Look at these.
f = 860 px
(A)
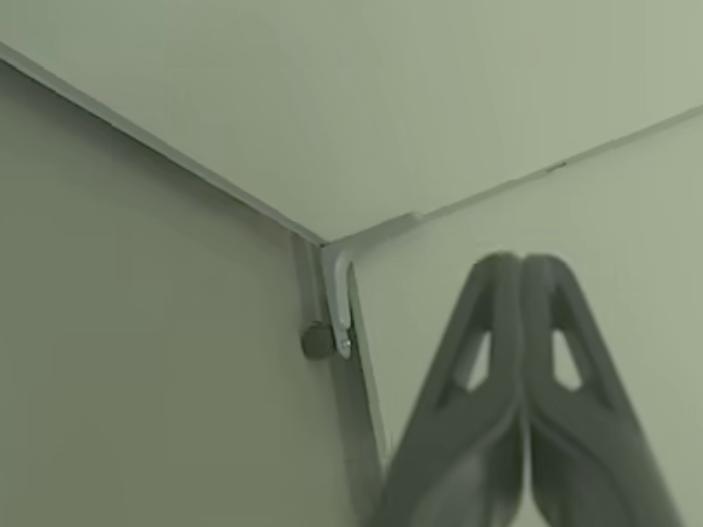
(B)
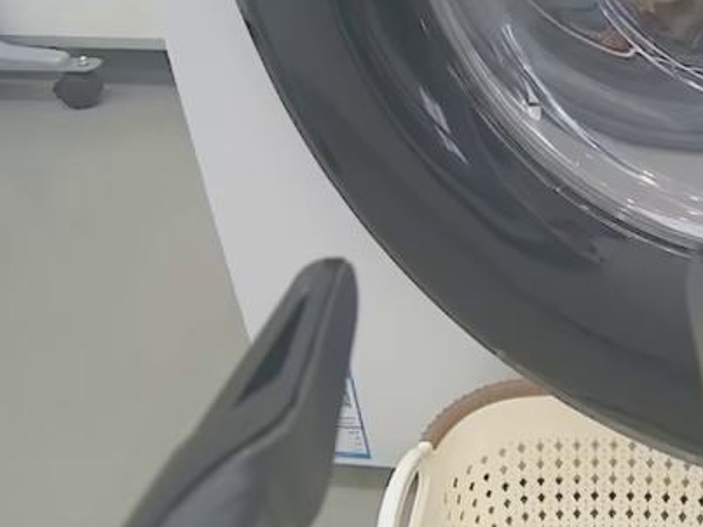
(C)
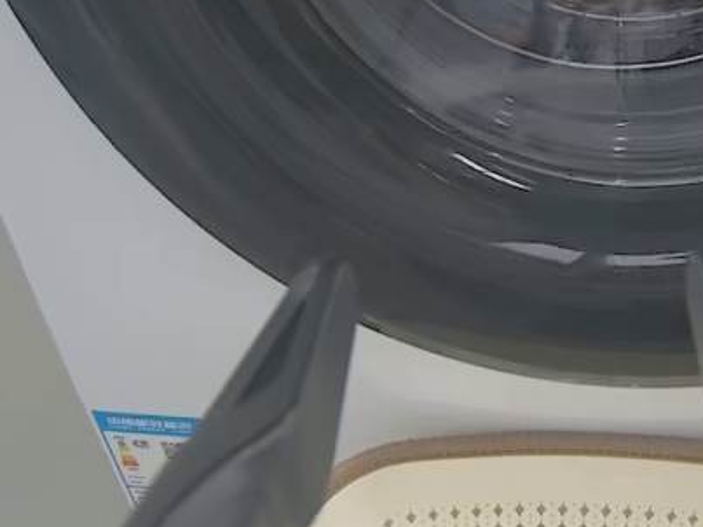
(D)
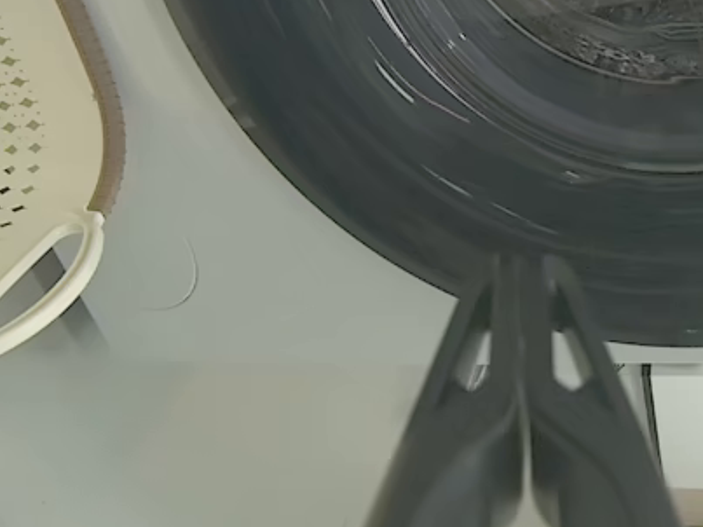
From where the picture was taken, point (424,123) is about 0.44 metres away.
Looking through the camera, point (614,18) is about 0.42 metres away.
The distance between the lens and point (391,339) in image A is 1.28 metres.
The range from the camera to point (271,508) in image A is 1.07 metres.
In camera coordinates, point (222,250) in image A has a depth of 1.23 metres.
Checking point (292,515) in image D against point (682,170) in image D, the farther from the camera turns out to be point (292,515) in image D.
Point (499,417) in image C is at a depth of 0.47 metres.
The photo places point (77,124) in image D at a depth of 0.50 metres.
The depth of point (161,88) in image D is 0.49 metres.
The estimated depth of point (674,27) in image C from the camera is 0.35 metres.
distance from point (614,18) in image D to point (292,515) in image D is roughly 0.73 metres
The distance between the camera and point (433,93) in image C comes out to 0.37 metres.
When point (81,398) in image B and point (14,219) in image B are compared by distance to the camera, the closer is point (81,398) in image B.
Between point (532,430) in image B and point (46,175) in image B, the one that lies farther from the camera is point (46,175) in image B.
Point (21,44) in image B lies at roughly 1.28 metres from the camera.
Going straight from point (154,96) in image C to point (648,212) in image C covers 0.21 metres.
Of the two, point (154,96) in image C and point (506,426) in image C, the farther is point (506,426) in image C.
